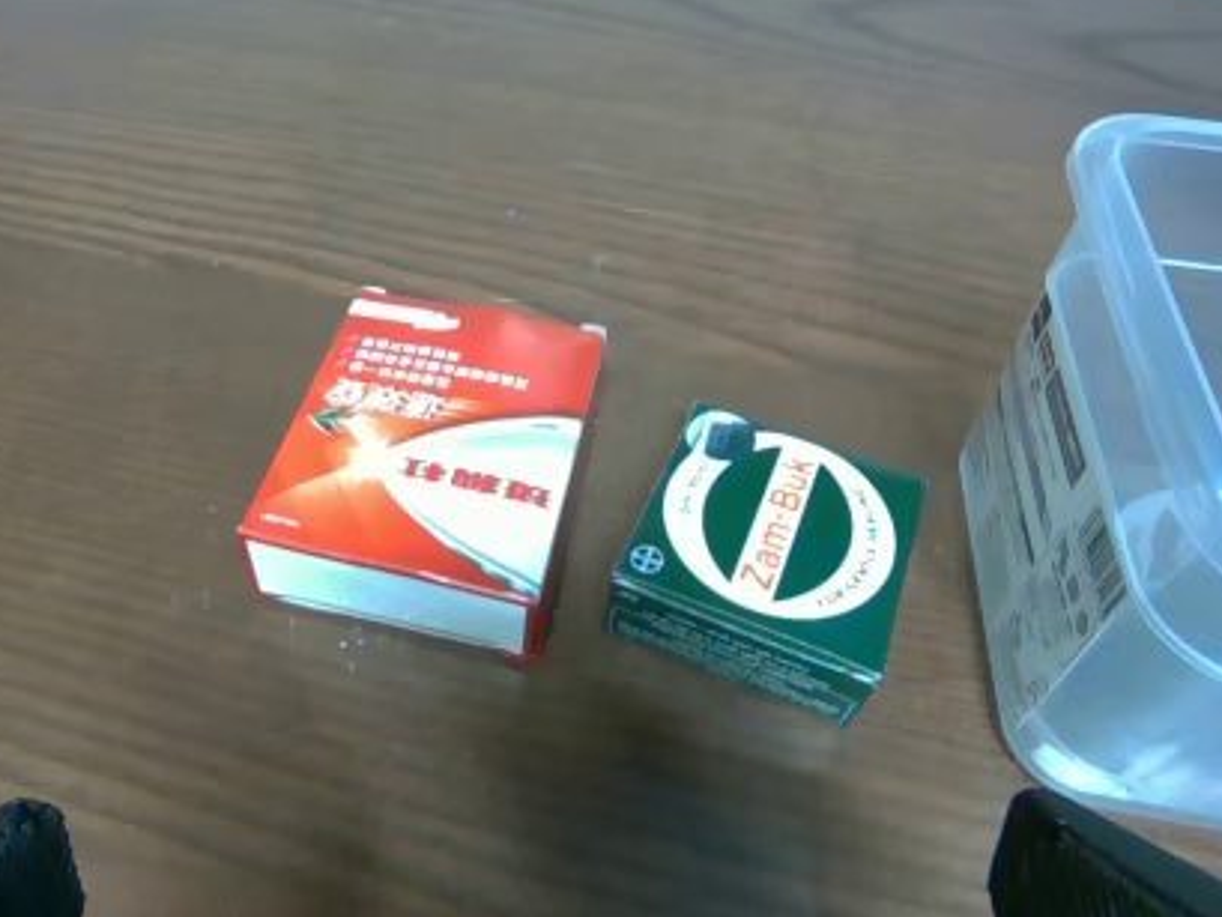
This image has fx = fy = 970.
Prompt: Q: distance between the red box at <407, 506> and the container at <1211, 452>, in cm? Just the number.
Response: 15.4

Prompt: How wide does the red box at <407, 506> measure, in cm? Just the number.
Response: 6.9

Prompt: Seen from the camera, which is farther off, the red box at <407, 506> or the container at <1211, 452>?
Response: red box

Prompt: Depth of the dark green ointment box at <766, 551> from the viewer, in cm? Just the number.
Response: 22.7

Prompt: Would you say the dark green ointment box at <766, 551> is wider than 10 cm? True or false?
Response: false

